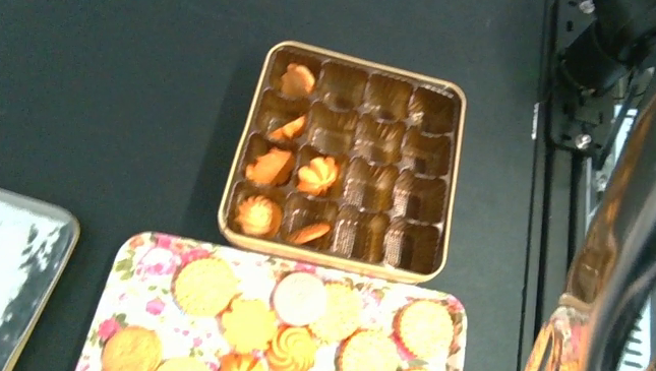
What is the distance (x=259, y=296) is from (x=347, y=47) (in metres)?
0.266

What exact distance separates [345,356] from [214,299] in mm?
115

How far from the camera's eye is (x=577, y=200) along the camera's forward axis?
434 mm

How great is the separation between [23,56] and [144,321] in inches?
10.71

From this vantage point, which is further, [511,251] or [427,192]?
[511,251]

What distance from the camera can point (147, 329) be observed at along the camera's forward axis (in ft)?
1.152

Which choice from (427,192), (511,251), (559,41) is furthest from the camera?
(559,41)

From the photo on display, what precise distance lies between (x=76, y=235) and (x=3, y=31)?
0.711ft

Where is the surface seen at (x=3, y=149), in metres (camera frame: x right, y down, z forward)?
(-0.278, -0.030, 0.395)

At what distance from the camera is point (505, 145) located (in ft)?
1.467

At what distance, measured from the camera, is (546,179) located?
44.2 cm

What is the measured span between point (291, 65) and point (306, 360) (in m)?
0.255

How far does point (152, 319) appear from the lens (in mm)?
360

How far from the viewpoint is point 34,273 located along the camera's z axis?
1.187ft

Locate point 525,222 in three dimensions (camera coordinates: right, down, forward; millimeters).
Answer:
(194, 36, 422)

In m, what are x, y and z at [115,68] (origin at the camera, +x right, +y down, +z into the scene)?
(-0.200, -0.110, 0.430)

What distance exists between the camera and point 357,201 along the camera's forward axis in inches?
15.27

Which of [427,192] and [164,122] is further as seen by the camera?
[164,122]

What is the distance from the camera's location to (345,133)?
1.334 ft

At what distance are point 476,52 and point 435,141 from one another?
0.488ft

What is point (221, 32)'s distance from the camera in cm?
45.5

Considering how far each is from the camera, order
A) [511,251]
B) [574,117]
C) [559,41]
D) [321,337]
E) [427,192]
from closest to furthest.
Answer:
[321,337], [427,192], [511,251], [574,117], [559,41]
